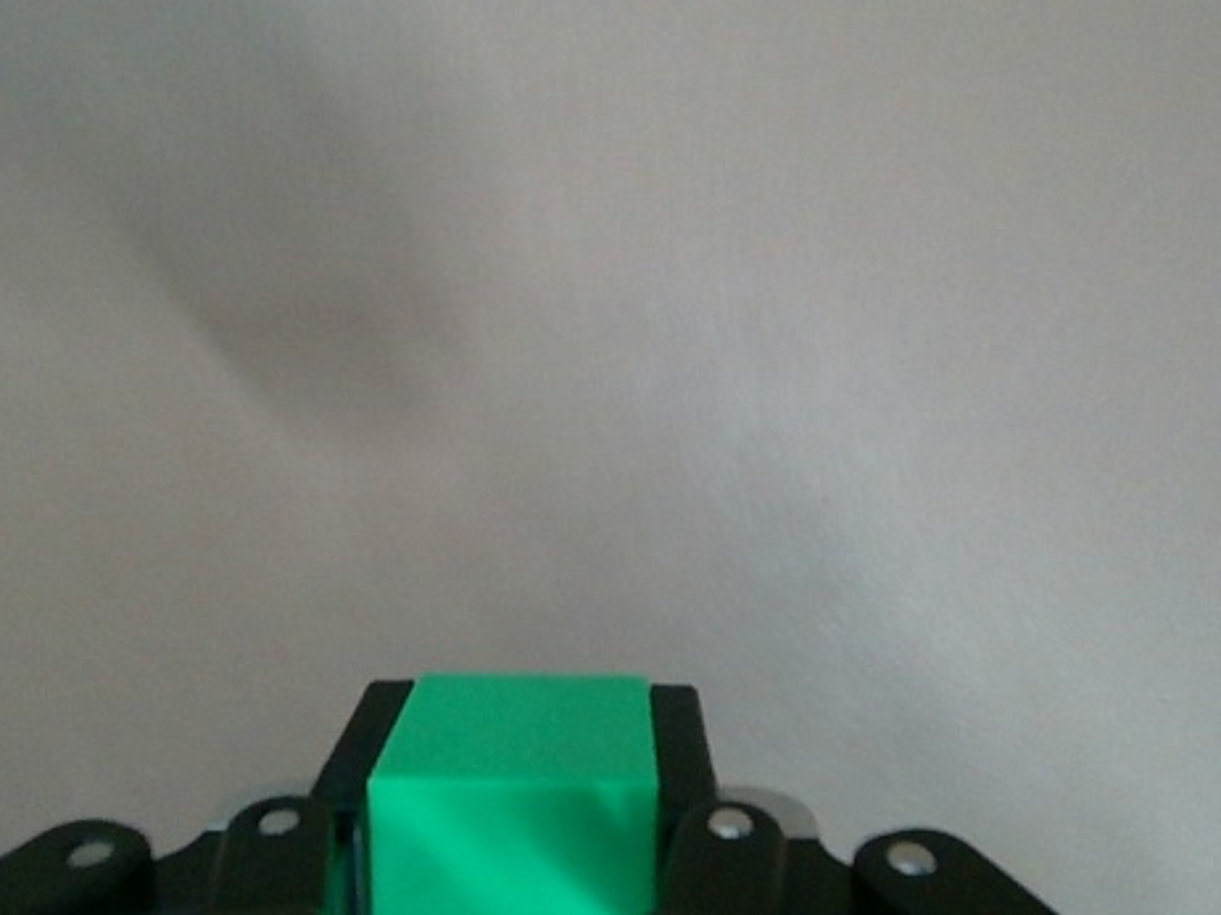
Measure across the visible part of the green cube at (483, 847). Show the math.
Actual size ≈ 3.5 cm
Opposite edges: (373, 847), (655, 847)
Apparent size = 655 − 373 = 282 px
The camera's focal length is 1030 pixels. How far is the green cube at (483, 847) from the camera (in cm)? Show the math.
Depth = focal length × actual size / apparent size = 1030 × 3.5 / 282 = 12.8 cm
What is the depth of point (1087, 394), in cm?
25.9
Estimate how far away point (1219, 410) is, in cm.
26.3
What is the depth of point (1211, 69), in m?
0.237
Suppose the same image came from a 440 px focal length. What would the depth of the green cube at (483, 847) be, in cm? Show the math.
Depth = focal length × actual size / apparent size = 440 × 3.5 / 282 = 5.5 cm
